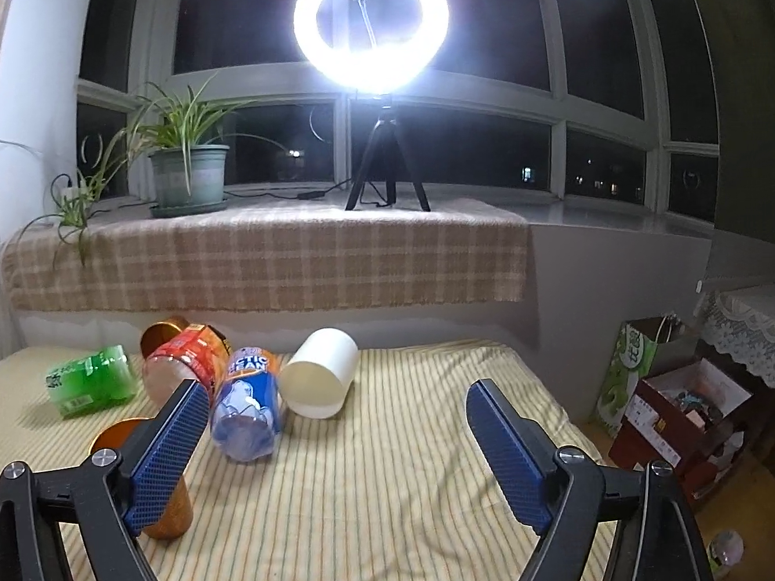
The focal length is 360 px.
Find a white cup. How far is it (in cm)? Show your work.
Position in the image: (314, 381)
Edges: (289, 360), (350, 384)
Apparent size = sqrt((350 - 289)**2 + (384 - 360)**2) = 66 px
Real size ~ 6.7 cm
Distance from the camera = focal length * real size / apparent size = 360 * 6.7 / 66 = 36.5 cm
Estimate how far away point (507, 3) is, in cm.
100.9
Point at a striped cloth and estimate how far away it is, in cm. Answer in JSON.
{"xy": [378, 533], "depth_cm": 22.5}
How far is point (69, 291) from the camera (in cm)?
47.9
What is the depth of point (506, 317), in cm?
54.2
